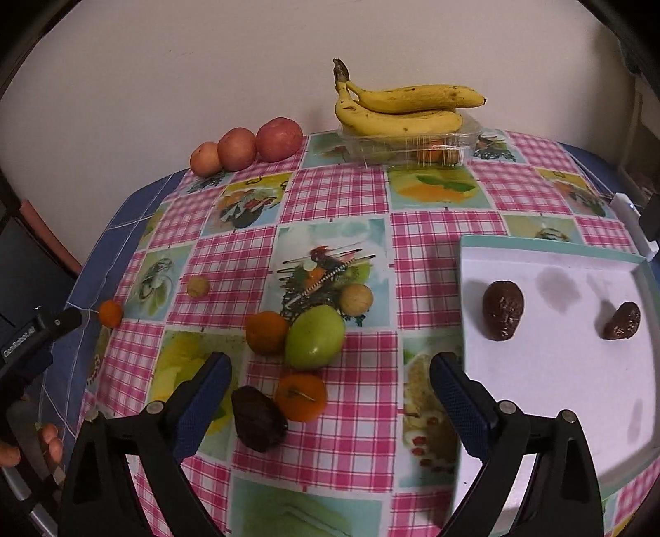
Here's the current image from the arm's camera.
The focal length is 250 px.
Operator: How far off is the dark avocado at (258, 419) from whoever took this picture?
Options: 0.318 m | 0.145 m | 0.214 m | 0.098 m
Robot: 0.145 m
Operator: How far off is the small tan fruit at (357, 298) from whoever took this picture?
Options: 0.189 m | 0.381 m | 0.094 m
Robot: 0.189 m
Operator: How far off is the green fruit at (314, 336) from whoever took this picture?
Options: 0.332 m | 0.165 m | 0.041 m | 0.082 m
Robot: 0.165 m
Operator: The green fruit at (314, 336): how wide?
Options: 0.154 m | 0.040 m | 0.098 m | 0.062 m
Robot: 0.040 m
